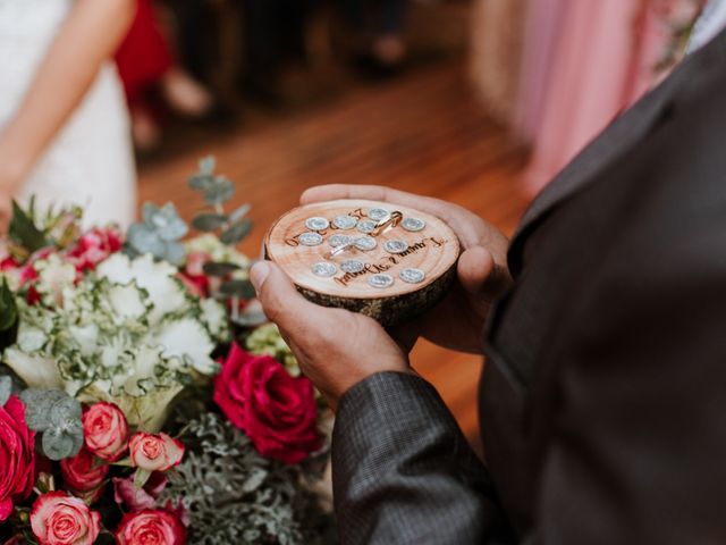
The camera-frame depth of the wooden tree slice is 784 mm.
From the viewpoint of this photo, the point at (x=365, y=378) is 733 mm away.
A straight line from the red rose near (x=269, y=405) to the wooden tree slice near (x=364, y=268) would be 113 mm long.
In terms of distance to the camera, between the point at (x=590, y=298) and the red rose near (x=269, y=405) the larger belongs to the red rose near (x=269, y=405).
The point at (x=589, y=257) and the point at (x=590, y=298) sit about 34 mm from each other.
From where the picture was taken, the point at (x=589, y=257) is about 620 mm away.
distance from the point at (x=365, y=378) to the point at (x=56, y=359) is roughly 214 mm
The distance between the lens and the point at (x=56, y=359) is 803 mm.
